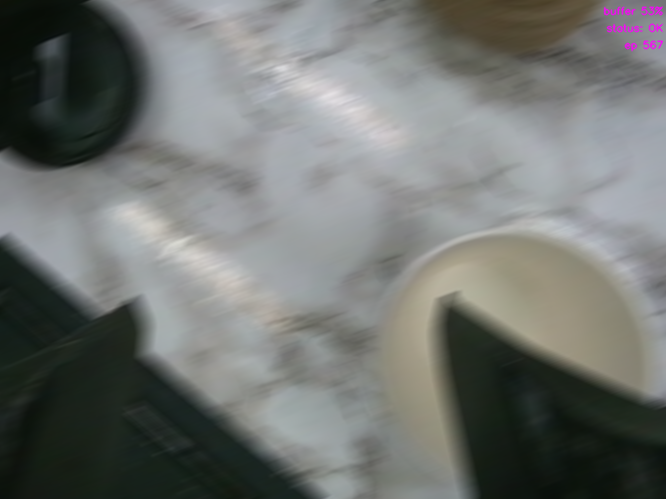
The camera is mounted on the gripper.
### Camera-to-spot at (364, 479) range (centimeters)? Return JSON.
{"answer_cm": 30.4}

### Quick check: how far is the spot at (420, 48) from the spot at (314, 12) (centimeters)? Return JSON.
{"answer_cm": 6.0}

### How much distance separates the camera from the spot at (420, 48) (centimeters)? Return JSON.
{"answer_cm": 29.6}

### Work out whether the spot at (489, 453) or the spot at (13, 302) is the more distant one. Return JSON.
{"answer": "spot at (13, 302)"}

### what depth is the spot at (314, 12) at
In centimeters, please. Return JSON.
{"answer_cm": 30.4}

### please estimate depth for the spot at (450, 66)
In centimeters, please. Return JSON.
{"answer_cm": 29.4}

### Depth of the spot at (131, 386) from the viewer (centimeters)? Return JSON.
{"answer_cm": 13.7}

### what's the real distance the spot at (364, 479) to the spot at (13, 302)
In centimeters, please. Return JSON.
{"answer_cm": 23.2}

